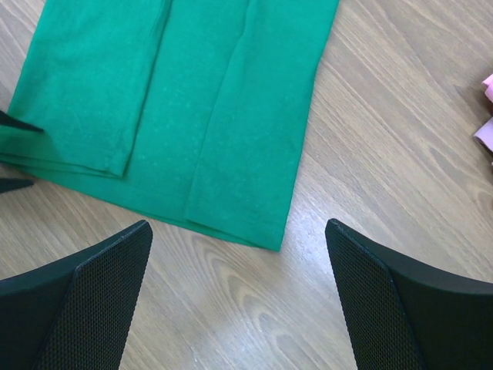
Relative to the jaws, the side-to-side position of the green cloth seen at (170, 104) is 0.064 m left.
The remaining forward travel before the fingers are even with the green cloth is 0.153 m.
